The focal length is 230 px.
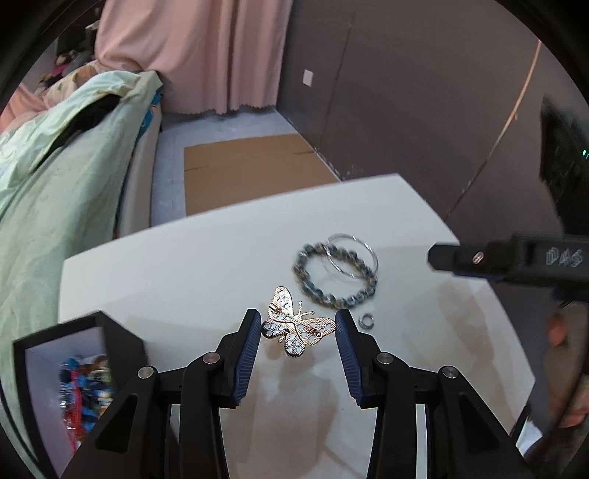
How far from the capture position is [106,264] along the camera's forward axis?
0.499ft

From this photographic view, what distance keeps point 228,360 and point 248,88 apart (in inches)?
62.32

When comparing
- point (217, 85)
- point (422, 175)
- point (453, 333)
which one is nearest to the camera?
point (453, 333)

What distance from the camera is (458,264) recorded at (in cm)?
11.3

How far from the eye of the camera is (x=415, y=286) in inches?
7.46

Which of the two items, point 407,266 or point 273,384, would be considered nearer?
point 273,384

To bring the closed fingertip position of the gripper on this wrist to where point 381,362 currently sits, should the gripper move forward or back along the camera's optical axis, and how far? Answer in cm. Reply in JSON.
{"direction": "back", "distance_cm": 5.9}

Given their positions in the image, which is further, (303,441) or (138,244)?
(138,244)

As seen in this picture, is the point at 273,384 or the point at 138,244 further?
the point at 138,244

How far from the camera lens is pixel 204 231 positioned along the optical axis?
189mm

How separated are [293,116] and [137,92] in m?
0.946

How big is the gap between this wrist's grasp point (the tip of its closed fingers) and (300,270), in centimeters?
5.3

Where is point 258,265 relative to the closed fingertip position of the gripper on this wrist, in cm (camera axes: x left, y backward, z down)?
(3.0, -4.9, -2.8)

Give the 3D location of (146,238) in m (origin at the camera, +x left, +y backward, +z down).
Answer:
(0.137, -0.174, -0.016)

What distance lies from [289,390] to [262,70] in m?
1.562

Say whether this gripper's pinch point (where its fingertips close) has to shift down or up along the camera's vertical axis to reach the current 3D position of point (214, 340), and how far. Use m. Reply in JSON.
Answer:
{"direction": "down", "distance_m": 0.023}

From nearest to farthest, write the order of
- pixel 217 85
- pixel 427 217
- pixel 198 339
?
1. pixel 198 339
2. pixel 427 217
3. pixel 217 85

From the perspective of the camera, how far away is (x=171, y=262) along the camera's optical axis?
6.58 inches

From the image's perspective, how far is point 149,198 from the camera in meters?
0.637

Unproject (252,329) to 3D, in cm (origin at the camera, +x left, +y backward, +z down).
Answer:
(2.0, -9.9, 3.4)

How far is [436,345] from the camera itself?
0.520 ft

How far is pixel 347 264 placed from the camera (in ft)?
0.632

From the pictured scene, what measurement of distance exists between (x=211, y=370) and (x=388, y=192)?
0.270 metres

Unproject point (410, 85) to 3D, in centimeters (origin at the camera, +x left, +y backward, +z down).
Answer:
(-35.1, -48.3, -52.5)

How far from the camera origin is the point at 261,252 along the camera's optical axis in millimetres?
186

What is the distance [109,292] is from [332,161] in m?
1.046

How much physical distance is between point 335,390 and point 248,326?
84 mm
